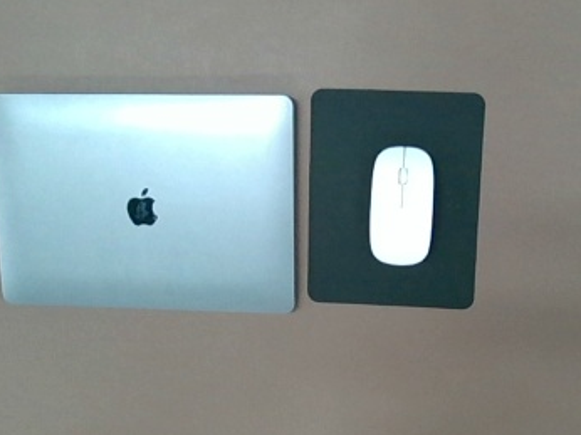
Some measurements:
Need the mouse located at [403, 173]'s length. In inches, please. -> Around 4.5 in long.
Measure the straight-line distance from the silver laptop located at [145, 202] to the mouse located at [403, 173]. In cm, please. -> Looks like 25.4 cm.
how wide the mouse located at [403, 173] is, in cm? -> Looks like 5.7 cm.
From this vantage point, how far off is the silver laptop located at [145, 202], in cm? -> I'd say 63.6 cm.
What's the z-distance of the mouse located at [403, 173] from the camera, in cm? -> It's about 61.0 cm away.
